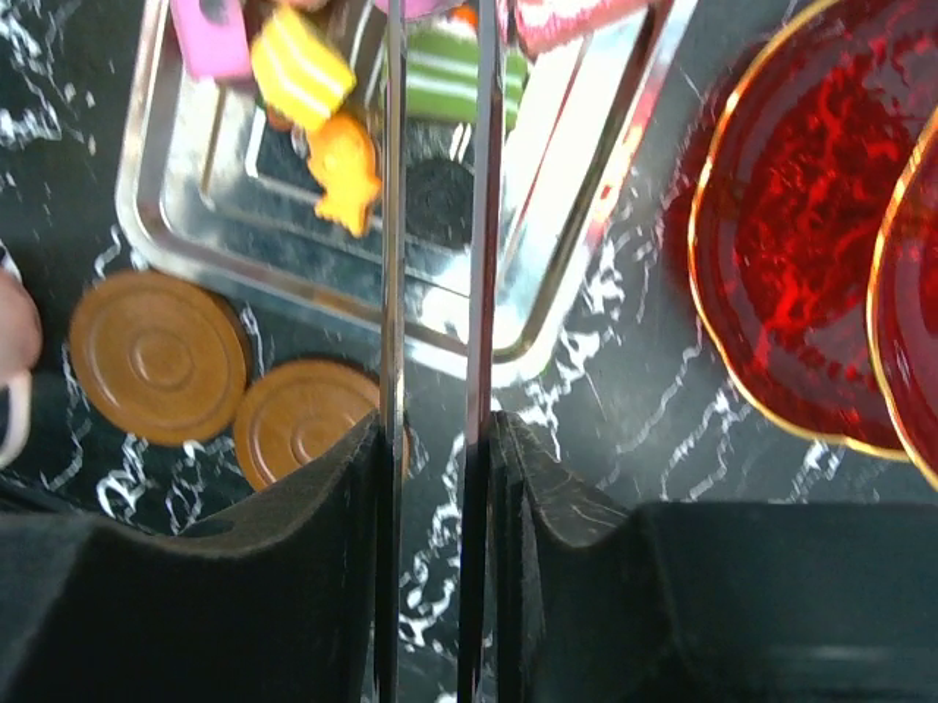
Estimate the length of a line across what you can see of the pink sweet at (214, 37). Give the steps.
True size: about 2.9 cm
Edge pixels: (181, 43), (245, 32)
Size in the image = sqrt((245 - 181)^2 + (43 - 32)^2) = 65 px
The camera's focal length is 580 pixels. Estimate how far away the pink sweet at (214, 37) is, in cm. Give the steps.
Depth = focal length * true size / size in the image = 580 * 2.9 / 65 = 25.9 cm
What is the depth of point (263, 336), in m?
0.346
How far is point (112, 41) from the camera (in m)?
0.305
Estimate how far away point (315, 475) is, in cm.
9.6
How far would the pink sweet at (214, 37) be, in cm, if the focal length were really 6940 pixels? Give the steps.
Depth = focal length * true size / size in the image = 6940 * 2.9 / 65 = 309.6 cm
